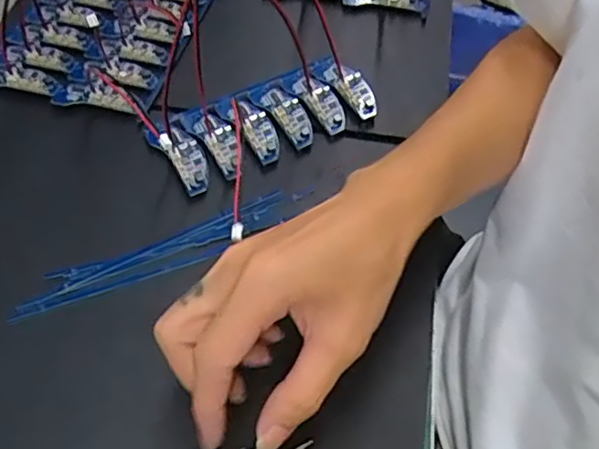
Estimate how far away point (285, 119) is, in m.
0.441
